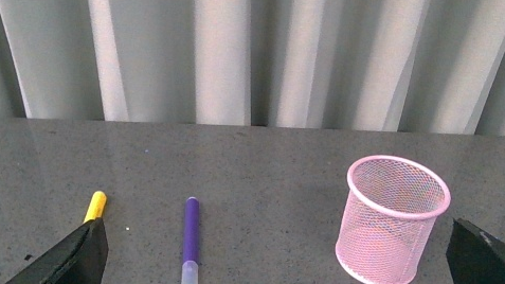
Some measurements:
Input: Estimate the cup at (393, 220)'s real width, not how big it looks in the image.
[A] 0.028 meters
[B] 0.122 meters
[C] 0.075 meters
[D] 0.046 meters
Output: [C] 0.075 meters
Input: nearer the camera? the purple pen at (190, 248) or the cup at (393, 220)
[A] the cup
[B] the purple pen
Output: [A] the cup
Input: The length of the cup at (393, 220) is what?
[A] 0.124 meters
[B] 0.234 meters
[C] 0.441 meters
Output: [A] 0.124 meters
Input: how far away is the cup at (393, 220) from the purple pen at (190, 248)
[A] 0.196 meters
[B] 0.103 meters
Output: [A] 0.196 meters
